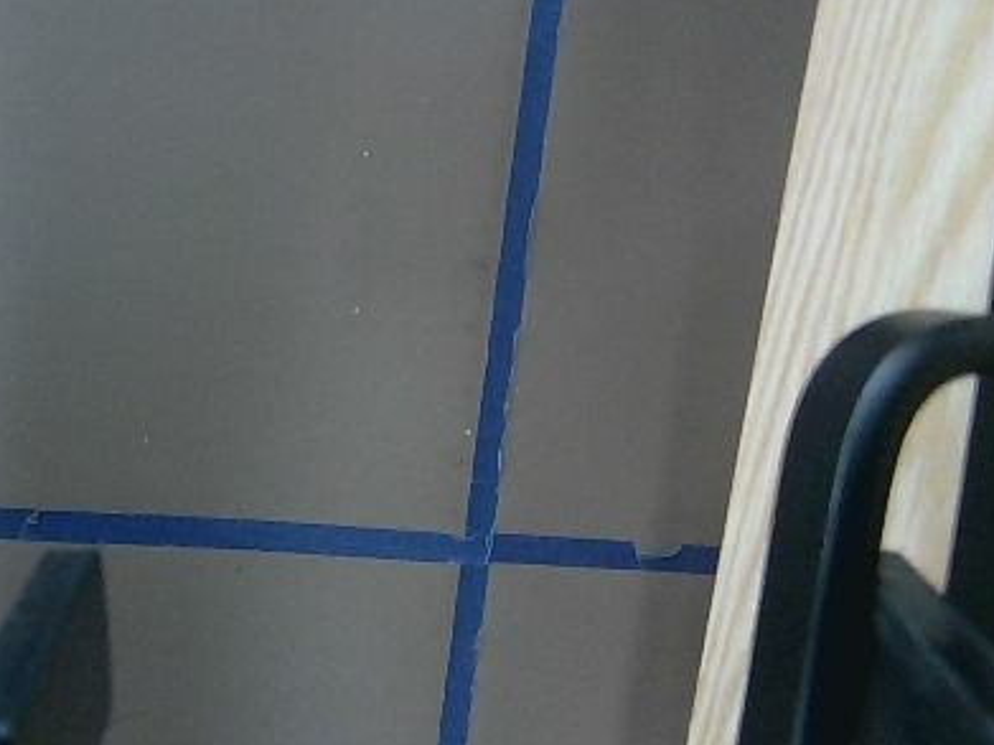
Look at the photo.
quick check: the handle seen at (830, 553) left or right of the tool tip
right
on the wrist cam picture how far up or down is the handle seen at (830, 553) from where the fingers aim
up: 0.016 metres
